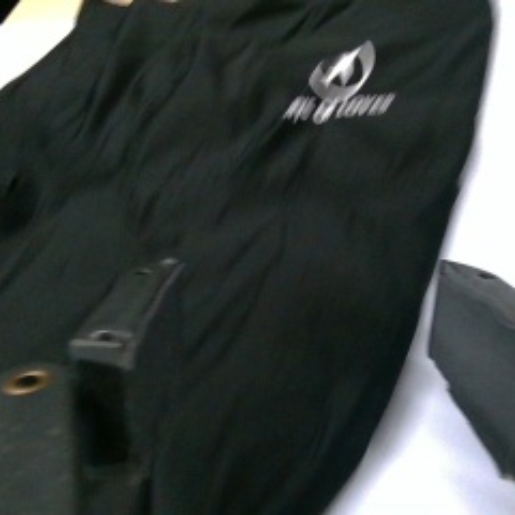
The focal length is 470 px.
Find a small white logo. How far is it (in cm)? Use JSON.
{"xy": [340, 76], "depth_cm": 21.1}
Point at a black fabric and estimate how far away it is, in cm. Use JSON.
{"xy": [142, 155], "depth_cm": 24.6}
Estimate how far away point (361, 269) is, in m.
0.164
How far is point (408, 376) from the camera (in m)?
0.142
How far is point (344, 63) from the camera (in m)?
0.213
